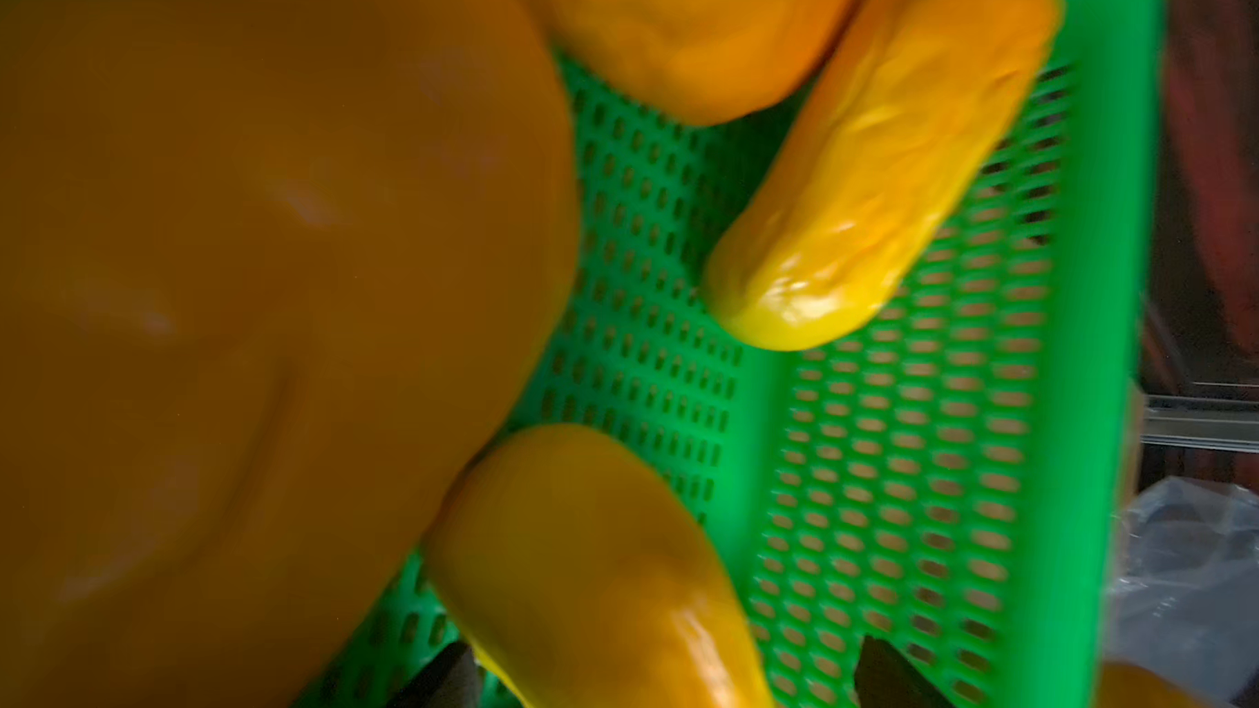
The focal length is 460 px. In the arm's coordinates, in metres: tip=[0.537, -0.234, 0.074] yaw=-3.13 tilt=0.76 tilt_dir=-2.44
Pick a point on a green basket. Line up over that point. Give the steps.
Green basket: pixel (891, 470)
Going straight down, the gripper lands at: (555, 581)
Error right in the image: about 0.091 m
Error up in the image: about 0.028 m
Image right, in the arm's axes = (cos(yaw), sin(yaw)) = (cos(-3.13), sin(-3.13)) = (-1.000, -0.012)
Image up, in the arm's axes = (-sin(yaw), cos(yaw)) = (0.012, -1.000)
Move = error right * image right + error up * image up = 0.091 * (-1.000, -0.012) + 0.028 * (0.012, -1.000) = (-0.091, -0.029) m
Goal = tip + move = (0.537, -0.234) + (-0.091, -0.029) = (0.446, -0.263) m
Length of the move = sqrt((-0.091)^2 + (-0.029)^2) = 0.096 m
Lined up to begin with (within 0.02 m)? 0.096 >= 0.02, so no
